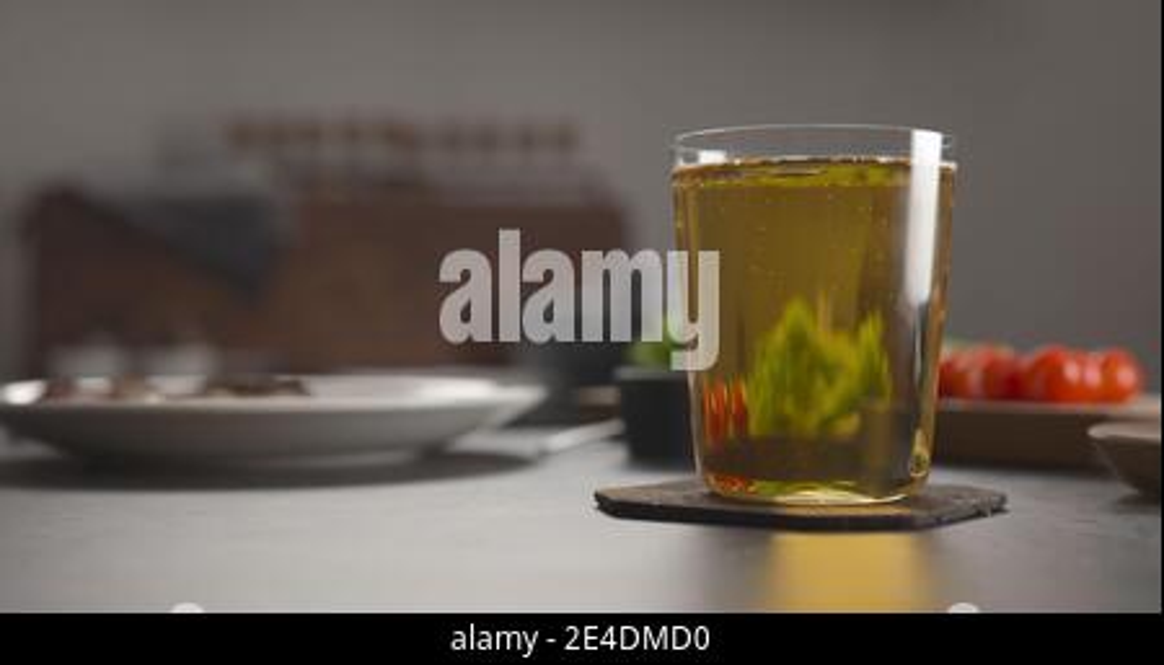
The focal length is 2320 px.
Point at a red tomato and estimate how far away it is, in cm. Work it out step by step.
Location: (1054, 376)
Endpoints: (1023, 371), (1085, 386)
Apparent span = √((1085 − 1023)² + (386 − 371)²) = 64 px
Physical span ≈ 2.8 cm
Depth = focal length × physical span ÷ apparent span = 2320 × 2.8 ÷ 64 = 101.5 cm
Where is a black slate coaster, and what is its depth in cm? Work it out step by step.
Location: (797, 516)
Endpoints: (601, 505), (999, 511)
Apparent span = √((999 − 601)² + (511 − 505)²) = 398 px
Physical span ≈ 11.0 cm
Depth = focal length × physical span ÷ apparent span = 2320 × 11.0 ÷ 398 = 64.1 cm
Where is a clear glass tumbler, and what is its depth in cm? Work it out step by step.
Location: (818, 306)
Endpoints: (818, 125), (818, 503)
Apparent span = 503 − 125 = 378 px
Physical span ≈ 10.7 cm
Depth = focal length × physical span ÷ apparent span = 2320 × 10.7 ÷ 378 = 65.7 cm
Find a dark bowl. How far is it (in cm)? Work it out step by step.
Location: (655, 415)
Endpoints: (640, 368), (671, 464)
Apparent span = √((671 − 640)² + (464 − 368)²) = 101 px
Physical span ≈ 3.6 cm
Depth = focal length × physical span ÷ apparent span = 2320 × 3.6 ÷ 101 = 82.7 cm
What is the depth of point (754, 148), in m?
0.657
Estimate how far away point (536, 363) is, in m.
1.023
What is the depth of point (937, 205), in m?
0.664
